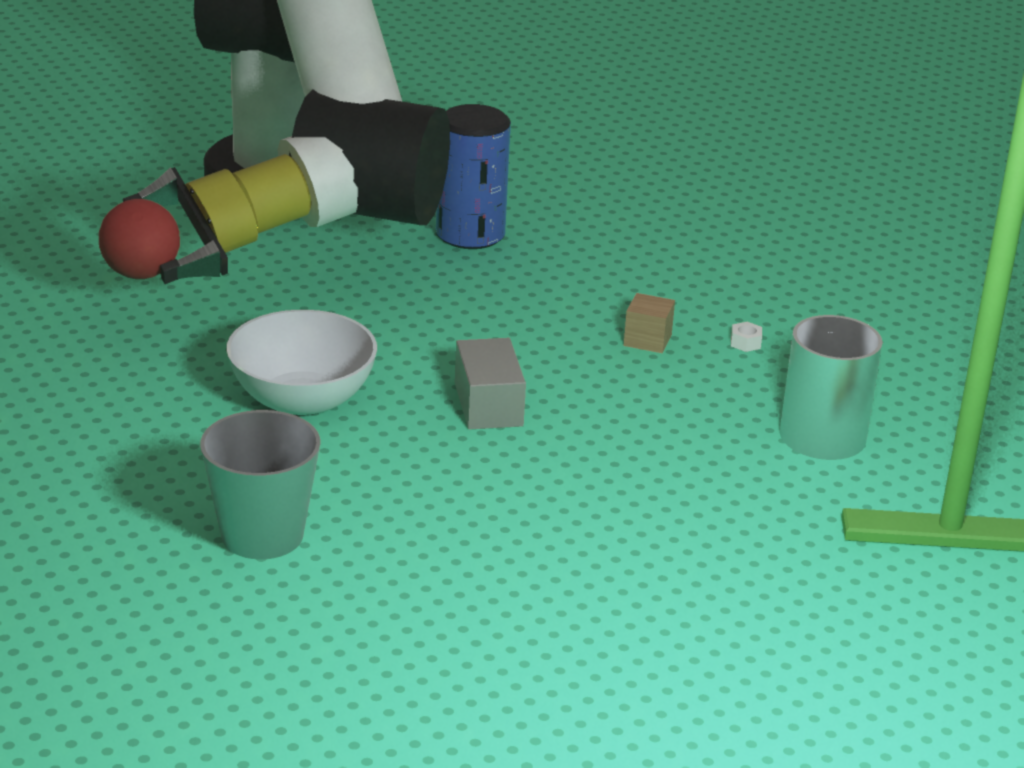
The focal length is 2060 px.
direct distance the nut at column 746, row 336–the can at column 475, row 178 (cm) = 30
point column 447, row 243 distance from the box at column 490, row 383 (cm) = 32
distance the bowl at column 302, row 359 to point column 643, row 734 (cm) = 51
depth at the can at column 475, row 178 (cm) = 188
